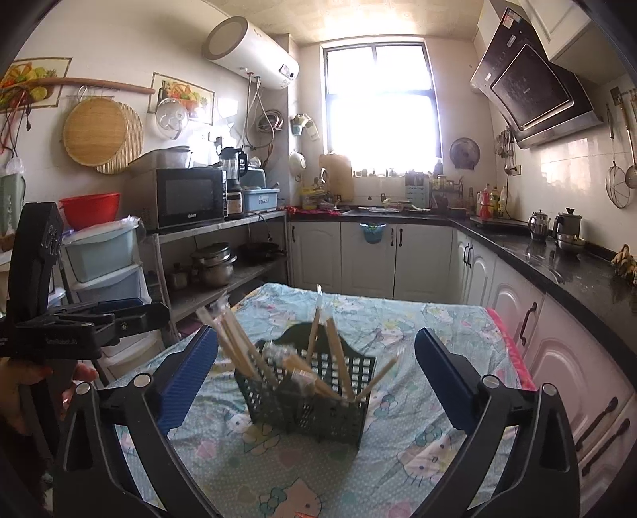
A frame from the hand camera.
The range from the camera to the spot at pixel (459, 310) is 0.61 m.
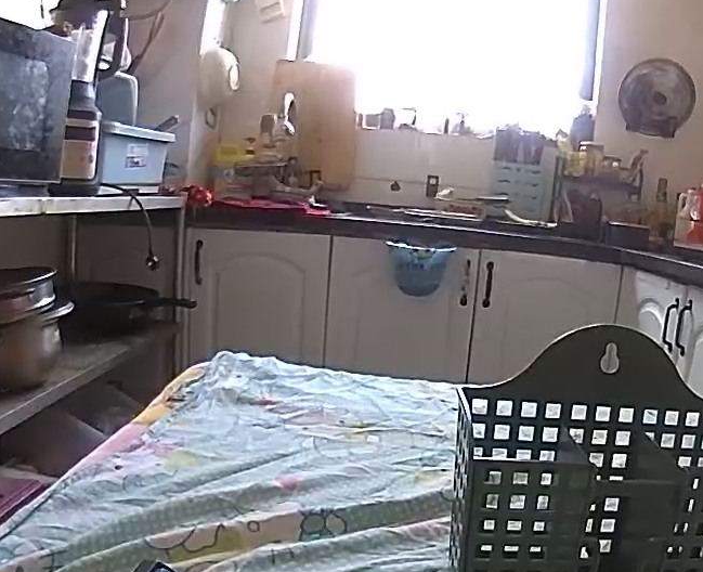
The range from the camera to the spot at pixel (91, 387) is 1.51 m.
